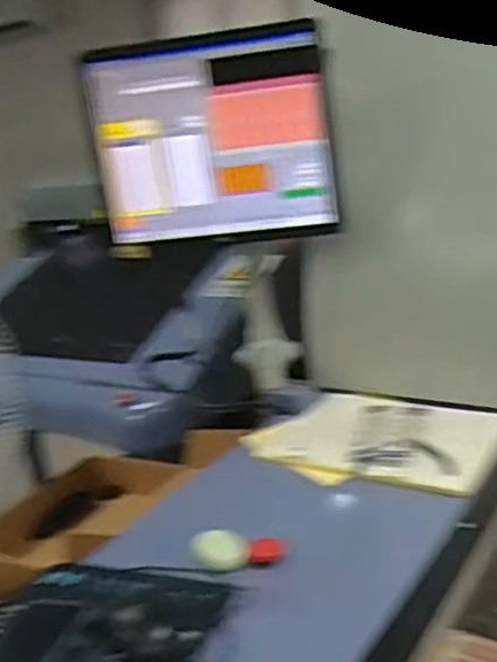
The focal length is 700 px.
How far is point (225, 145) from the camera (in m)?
1.030
